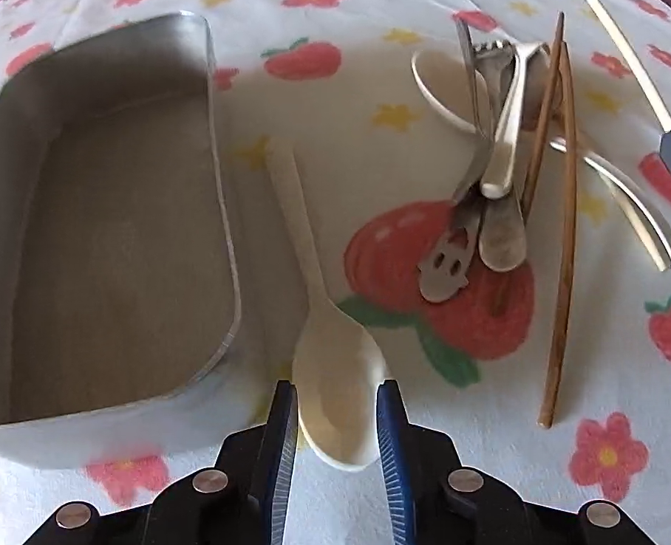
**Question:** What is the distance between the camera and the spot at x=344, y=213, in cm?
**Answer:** 19.7

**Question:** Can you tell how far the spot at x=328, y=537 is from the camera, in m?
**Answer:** 0.128

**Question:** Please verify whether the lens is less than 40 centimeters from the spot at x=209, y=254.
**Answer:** Yep

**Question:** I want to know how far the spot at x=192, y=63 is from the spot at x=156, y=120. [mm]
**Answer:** 38

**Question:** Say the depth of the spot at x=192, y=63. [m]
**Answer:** 0.229

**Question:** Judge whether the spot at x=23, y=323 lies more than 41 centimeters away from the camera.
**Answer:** Nope

